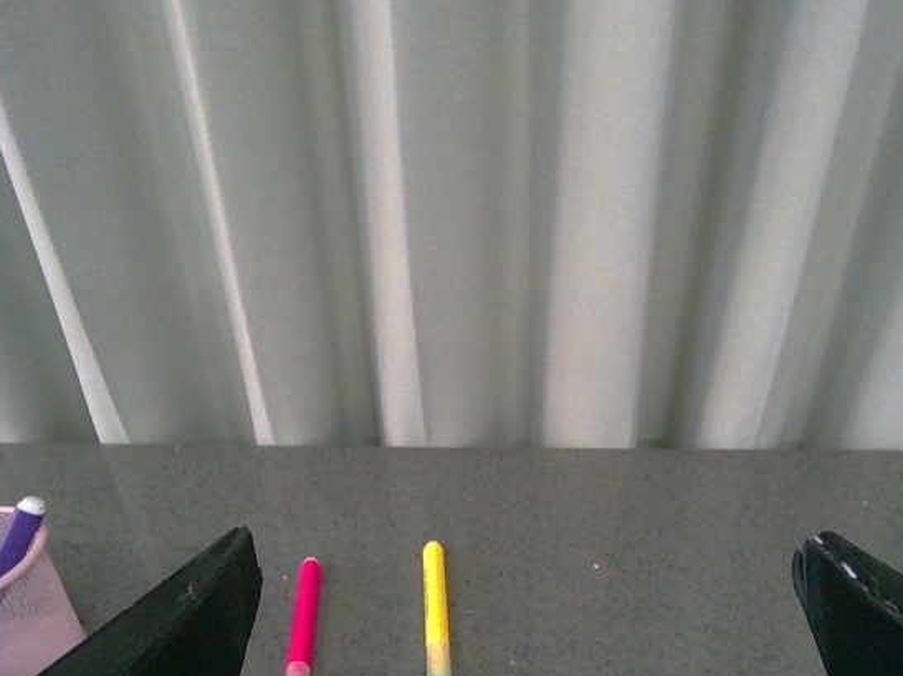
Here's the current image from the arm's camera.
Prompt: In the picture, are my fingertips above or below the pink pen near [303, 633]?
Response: above

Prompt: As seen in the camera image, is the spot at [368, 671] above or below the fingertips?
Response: below

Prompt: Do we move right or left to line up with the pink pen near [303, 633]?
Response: left

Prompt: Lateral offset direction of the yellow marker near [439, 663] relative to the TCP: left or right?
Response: left

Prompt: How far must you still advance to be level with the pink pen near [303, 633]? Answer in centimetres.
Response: 22.4

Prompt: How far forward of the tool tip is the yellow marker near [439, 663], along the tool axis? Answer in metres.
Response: 0.202

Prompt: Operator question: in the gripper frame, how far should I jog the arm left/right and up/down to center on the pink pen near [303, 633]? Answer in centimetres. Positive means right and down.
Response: -11.5, 28.1

